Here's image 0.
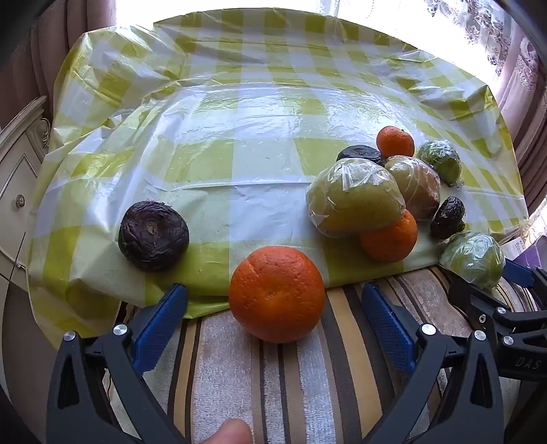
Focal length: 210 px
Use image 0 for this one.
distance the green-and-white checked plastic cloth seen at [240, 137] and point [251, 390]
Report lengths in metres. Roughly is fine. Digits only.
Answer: 0.20
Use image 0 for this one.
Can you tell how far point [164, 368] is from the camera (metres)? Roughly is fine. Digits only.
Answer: 0.08
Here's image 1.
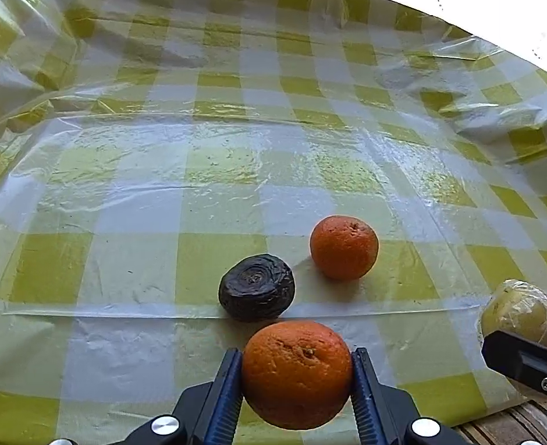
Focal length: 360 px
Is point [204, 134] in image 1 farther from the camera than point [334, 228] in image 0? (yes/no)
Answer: Yes.
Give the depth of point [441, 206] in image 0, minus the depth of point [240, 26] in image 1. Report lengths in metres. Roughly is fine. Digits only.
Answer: -0.39
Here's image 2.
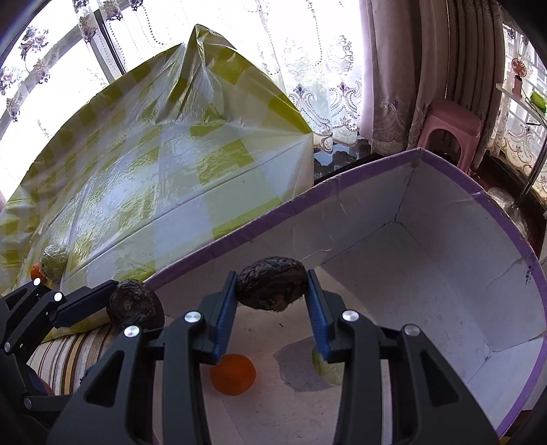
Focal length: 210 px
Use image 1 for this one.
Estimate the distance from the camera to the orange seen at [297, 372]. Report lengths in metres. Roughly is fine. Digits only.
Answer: 0.10
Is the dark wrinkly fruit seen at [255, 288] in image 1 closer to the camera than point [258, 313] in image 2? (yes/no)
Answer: Yes.
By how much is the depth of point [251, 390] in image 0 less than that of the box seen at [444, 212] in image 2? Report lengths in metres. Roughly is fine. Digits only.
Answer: 0.09
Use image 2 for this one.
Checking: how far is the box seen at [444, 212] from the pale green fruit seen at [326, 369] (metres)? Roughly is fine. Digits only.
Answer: 0.19
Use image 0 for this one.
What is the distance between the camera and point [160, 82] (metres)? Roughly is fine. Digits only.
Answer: 0.29
